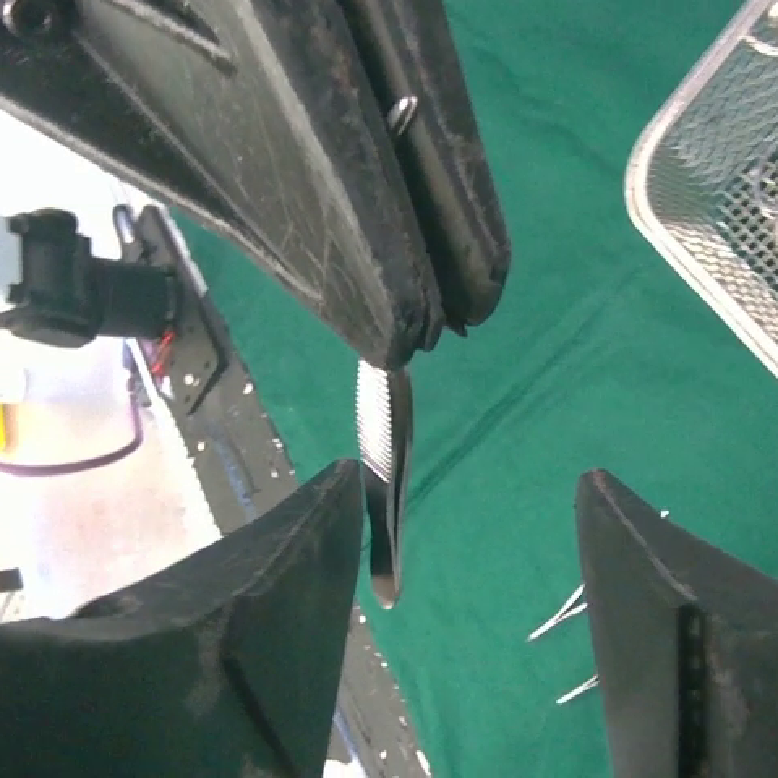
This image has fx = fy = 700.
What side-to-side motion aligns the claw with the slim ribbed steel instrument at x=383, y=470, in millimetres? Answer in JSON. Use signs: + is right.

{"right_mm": -12}

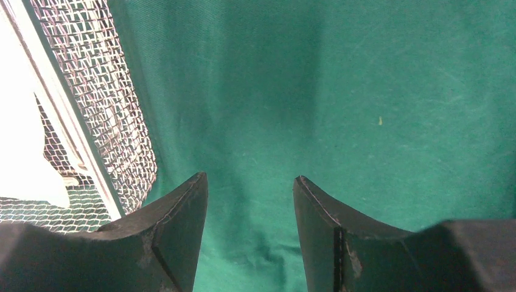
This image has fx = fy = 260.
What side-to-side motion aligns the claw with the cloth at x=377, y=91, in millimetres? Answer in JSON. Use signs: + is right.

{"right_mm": 77}

